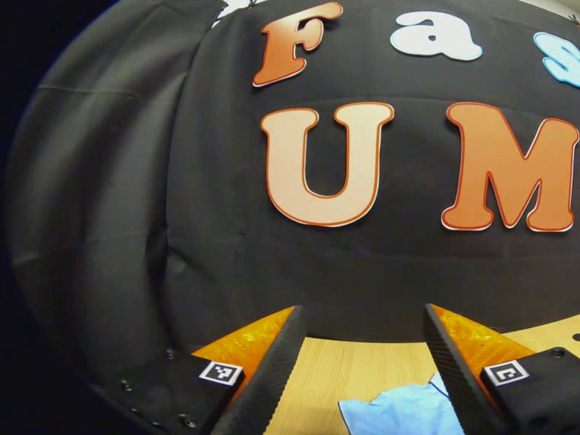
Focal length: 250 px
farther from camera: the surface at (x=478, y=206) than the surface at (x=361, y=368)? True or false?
False.
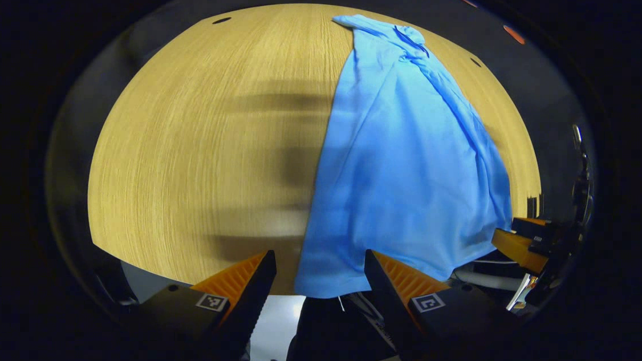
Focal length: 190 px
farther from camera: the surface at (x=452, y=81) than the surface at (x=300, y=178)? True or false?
True.
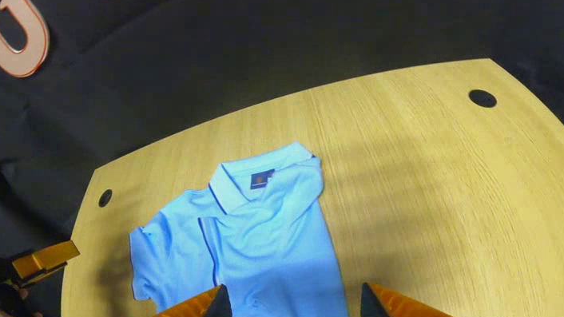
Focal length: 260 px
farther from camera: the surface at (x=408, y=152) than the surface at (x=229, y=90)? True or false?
False.
